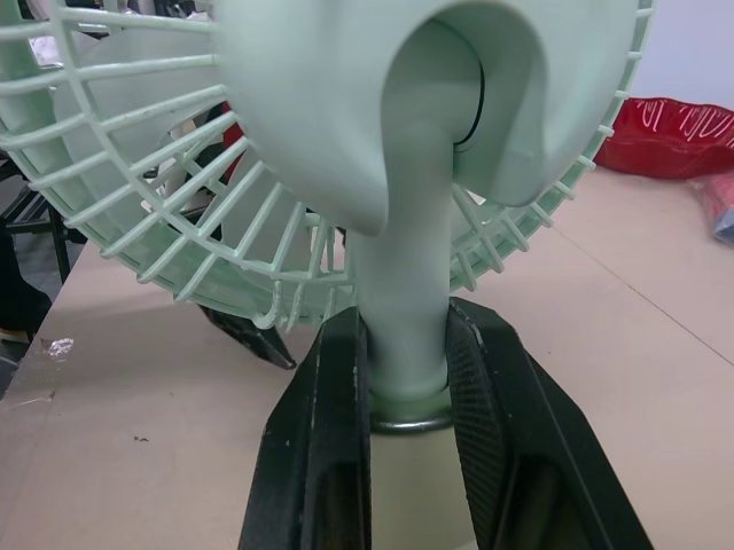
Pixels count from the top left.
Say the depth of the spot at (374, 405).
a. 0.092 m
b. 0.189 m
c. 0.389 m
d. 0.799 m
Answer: a
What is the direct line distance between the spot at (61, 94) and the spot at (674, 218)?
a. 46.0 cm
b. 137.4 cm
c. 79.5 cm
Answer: a
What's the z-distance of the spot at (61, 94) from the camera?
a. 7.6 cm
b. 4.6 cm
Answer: a
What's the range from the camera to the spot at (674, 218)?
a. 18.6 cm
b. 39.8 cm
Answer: b
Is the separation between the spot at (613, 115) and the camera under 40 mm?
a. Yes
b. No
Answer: b
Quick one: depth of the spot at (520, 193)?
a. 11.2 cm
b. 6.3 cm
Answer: b
